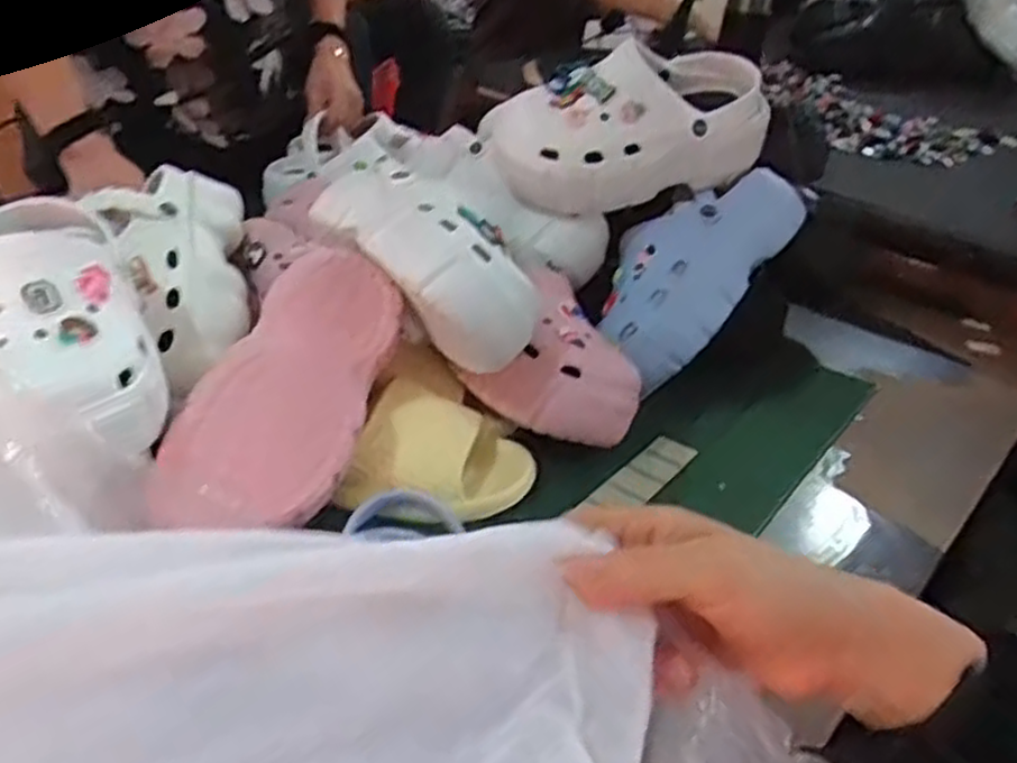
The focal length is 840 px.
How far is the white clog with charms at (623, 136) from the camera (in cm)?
75.8
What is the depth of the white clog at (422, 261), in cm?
68.0
